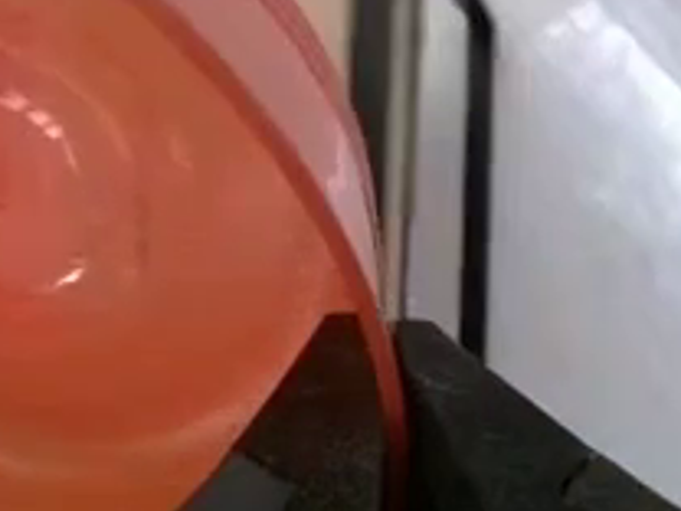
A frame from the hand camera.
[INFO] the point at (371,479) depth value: 7.2 cm
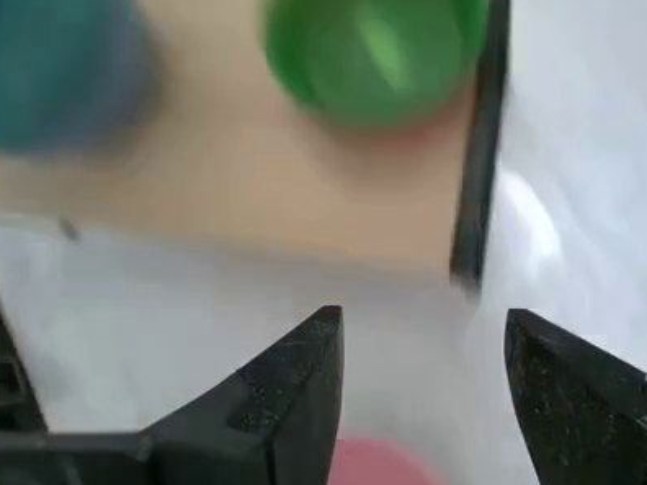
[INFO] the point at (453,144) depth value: 31.4 cm
